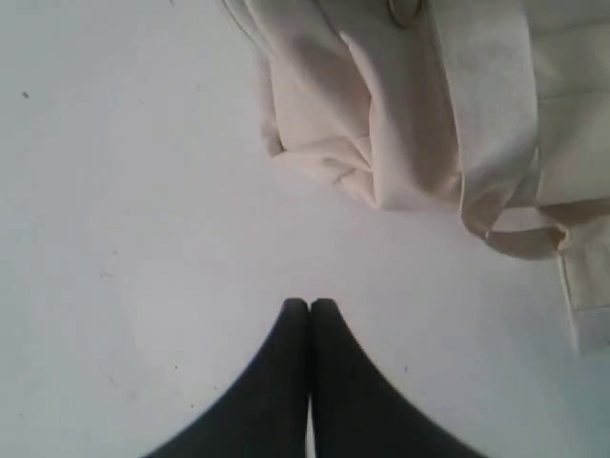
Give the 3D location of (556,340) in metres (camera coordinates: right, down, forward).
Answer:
(0.145, 0.076, 0.273)

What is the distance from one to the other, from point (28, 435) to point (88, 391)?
4.5 cm

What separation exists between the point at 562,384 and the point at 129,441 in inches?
10.03

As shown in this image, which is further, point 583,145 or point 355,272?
point 355,272

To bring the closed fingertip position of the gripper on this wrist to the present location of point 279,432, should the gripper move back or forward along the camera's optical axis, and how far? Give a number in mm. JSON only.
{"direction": "back", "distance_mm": 55}

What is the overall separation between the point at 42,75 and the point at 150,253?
0.169 m

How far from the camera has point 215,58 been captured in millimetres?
346

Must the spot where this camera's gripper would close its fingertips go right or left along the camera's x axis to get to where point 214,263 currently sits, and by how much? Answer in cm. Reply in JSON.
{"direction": "left", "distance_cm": 5.9}

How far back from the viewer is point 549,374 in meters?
0.269

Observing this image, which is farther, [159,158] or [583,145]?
[159,158]

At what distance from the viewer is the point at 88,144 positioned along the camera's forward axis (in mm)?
339

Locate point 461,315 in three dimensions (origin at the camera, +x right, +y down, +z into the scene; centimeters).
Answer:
(9.5, 6.4, 28.2)

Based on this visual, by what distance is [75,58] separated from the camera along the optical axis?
1.185 feet

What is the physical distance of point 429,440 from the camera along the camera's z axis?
63 mm

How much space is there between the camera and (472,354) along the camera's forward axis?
0.908ft

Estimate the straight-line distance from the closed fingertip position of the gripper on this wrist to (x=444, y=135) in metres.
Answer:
0.129

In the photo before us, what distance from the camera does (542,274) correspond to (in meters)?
0.282

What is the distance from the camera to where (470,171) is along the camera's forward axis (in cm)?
20.3

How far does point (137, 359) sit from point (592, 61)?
297mm

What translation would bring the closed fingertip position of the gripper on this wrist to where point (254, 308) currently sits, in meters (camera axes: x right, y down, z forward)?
(-0.032, 0.032, 0.177)

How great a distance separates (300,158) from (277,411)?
0.229m

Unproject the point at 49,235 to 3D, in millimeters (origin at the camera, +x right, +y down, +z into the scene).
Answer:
(-174, 19, 324)

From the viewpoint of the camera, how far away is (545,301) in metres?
0.278
